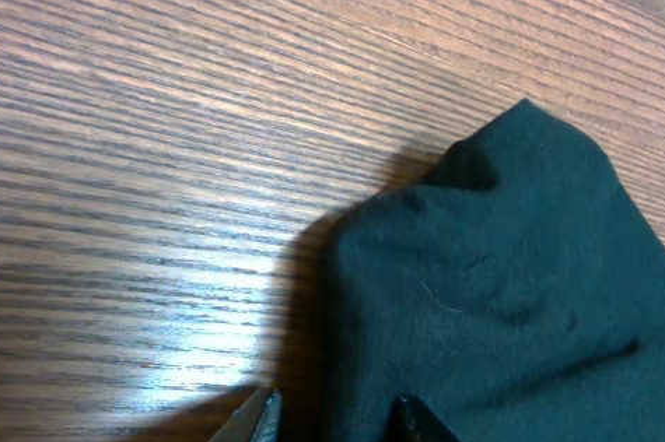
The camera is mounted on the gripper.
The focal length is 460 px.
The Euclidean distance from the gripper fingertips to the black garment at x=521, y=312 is 7 centimeters.
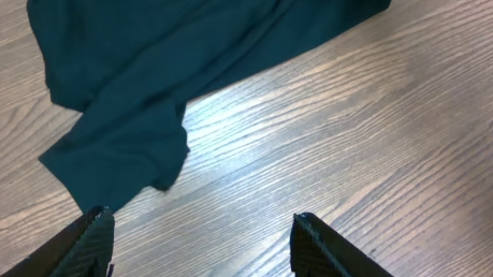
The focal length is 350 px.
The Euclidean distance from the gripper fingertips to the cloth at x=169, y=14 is 42 centimeters.
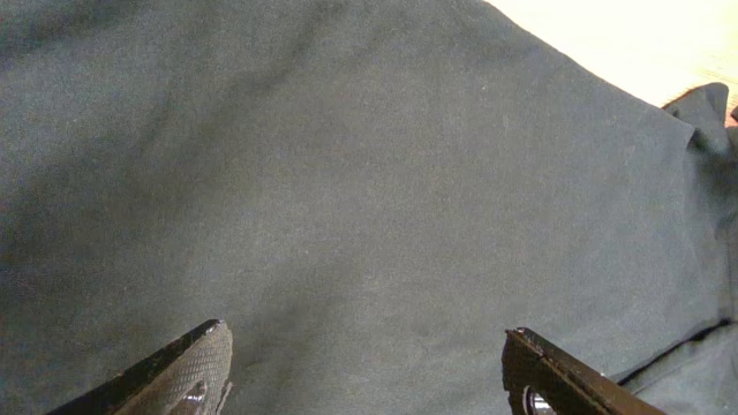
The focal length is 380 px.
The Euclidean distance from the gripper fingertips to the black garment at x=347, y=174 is 12 centimeters.
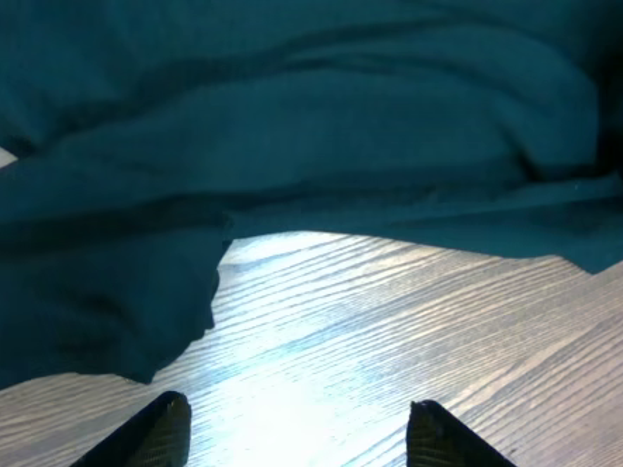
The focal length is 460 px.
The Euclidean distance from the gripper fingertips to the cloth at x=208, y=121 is 21 centimeters.
